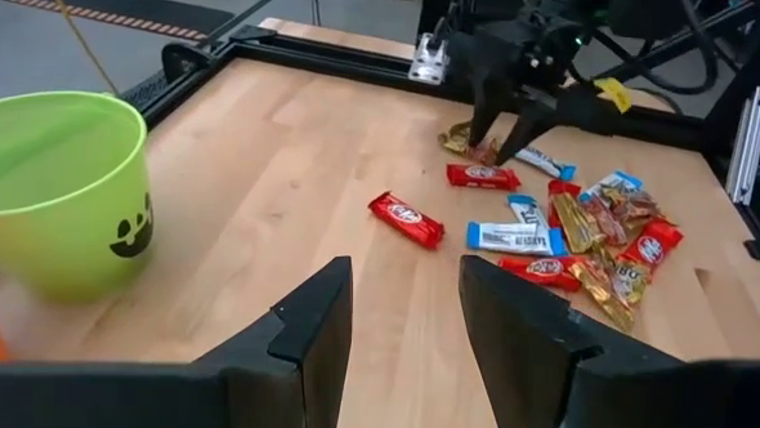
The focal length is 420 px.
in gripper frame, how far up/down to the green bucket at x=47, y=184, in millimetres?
Shift 48mm down.

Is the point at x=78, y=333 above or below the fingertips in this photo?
In the photo, the point at x=78, y=333 is below the fingertips.

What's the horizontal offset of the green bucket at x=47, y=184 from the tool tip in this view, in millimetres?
Just about 290mm left.

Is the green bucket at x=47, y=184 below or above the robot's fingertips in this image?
The green bucket at x=47, y=184 appears above the robot's fingertips in the image.

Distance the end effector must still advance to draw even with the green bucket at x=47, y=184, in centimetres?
About 24.9cm, forward only.

